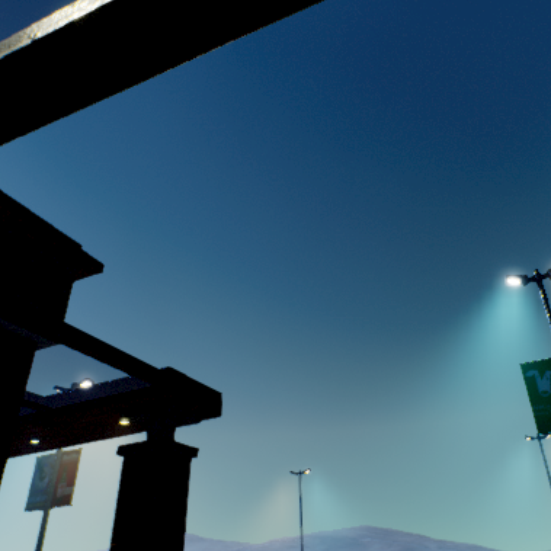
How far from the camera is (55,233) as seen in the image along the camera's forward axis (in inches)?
165

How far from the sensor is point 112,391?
5.35 m

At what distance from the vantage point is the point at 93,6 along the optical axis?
1737 mm

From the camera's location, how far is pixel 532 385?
11621mm

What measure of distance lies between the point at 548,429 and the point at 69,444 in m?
11.0

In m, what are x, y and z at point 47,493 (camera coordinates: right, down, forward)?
(-8.34, 8.34, 18.06)

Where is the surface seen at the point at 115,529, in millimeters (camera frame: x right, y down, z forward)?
(-1566, 2597, 4698)

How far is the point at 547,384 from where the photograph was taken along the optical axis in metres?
11.5

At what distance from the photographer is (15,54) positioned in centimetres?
186

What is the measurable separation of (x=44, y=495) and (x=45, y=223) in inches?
693

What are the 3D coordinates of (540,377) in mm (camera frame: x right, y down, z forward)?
(7351, 2860, 11647)

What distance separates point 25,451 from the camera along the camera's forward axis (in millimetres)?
6782

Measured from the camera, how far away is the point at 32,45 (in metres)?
1.83

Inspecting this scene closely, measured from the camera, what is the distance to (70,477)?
58.8ft
